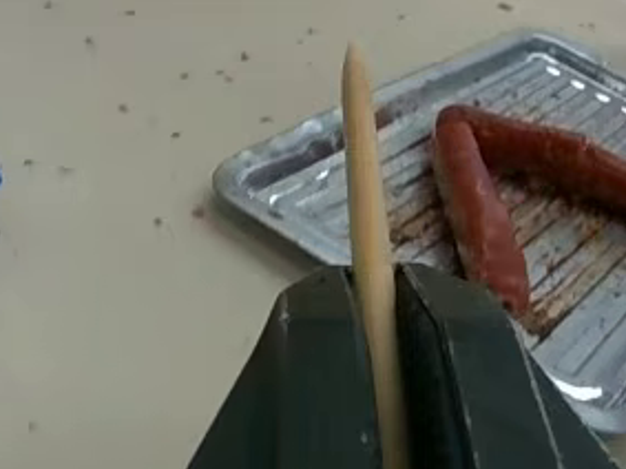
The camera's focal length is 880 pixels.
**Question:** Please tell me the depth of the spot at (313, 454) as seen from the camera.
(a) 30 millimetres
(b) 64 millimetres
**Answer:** b

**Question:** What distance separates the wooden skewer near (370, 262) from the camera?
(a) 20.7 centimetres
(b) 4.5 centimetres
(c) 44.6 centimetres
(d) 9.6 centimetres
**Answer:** d

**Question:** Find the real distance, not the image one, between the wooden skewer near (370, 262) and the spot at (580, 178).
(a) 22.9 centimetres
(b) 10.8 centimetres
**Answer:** a

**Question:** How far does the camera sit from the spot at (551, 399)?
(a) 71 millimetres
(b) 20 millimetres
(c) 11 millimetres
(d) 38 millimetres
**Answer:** a

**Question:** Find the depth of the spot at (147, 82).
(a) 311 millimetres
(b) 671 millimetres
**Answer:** a

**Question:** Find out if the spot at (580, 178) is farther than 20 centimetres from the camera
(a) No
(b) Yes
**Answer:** b

